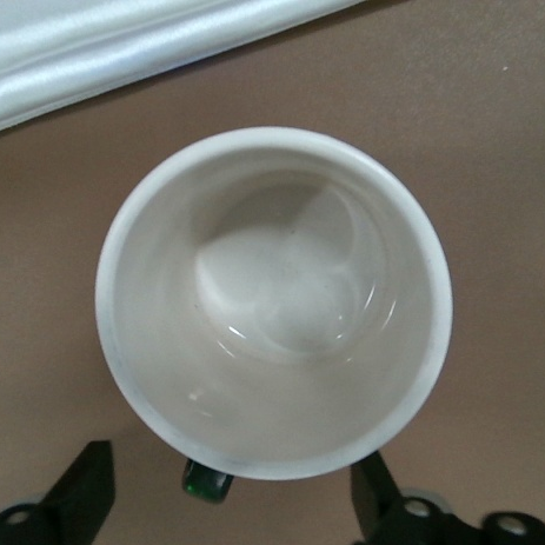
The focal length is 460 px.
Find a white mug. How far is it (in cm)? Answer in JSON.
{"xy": [272, 301], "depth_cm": 19.3}
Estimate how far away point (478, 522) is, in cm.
21.1
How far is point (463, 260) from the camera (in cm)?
19.3
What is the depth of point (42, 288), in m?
0.220
